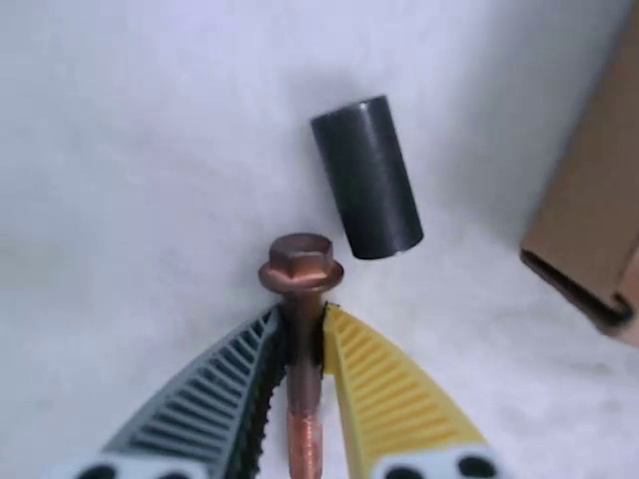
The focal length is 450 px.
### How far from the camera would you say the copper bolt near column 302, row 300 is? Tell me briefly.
Maybe 11.8 centimetres.

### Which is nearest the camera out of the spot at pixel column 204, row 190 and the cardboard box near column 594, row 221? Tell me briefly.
Going with the cardboard box near column 594, row 221.

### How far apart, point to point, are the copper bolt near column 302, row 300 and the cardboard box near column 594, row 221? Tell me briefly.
Approximately 7.2 centimetres.

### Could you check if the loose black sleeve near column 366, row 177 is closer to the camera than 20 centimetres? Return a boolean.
True

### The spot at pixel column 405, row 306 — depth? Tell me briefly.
Around 14.0 centimetres.

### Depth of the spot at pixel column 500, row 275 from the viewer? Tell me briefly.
Depth: 13.7 centimetres.

